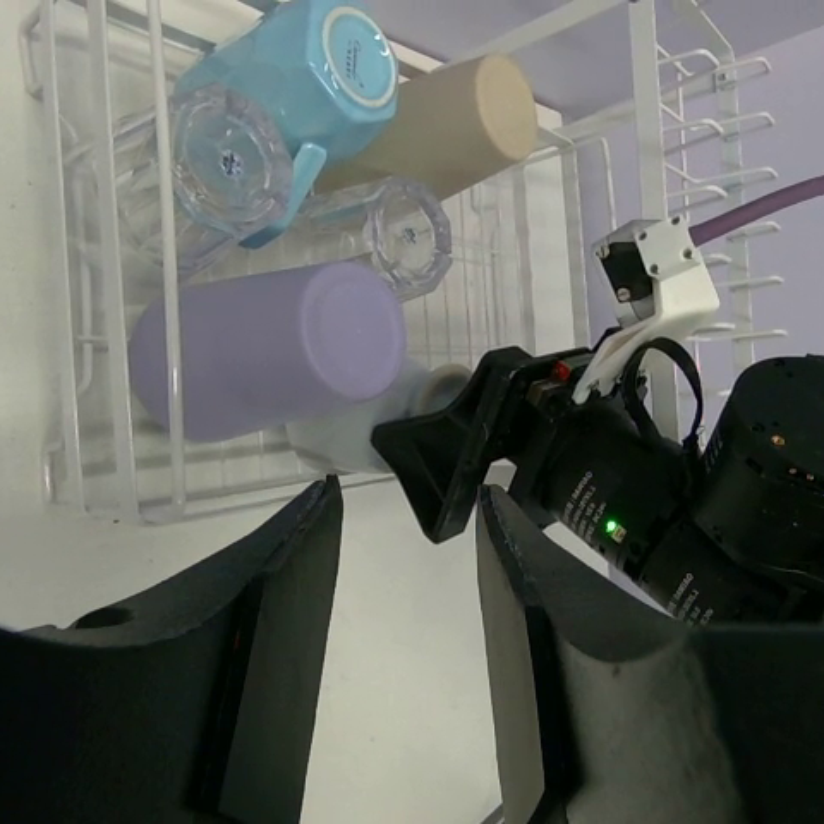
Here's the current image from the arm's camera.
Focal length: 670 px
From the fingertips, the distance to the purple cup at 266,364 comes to 15cm.
